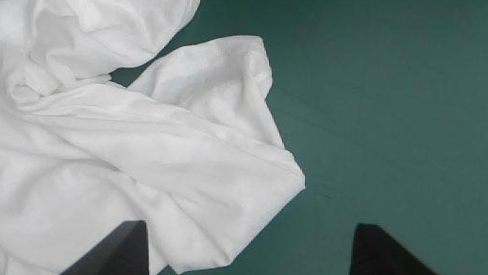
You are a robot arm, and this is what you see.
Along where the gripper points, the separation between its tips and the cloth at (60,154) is 17.4 centimeters.
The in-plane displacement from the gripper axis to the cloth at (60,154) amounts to 12.1 centimeters to the left and 4.6 centimeters down.
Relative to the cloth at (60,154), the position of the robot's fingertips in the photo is lower.
